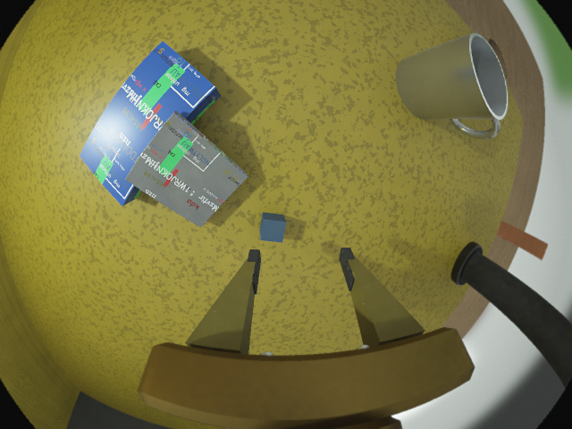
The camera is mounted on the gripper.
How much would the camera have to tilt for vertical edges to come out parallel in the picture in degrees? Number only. 69
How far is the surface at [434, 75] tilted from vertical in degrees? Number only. 0
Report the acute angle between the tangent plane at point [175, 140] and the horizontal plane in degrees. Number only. 23
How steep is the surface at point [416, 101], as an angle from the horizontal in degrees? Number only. 90
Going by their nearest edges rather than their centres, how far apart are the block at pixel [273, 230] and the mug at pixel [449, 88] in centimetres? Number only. 18
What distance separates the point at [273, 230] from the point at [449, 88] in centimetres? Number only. 20
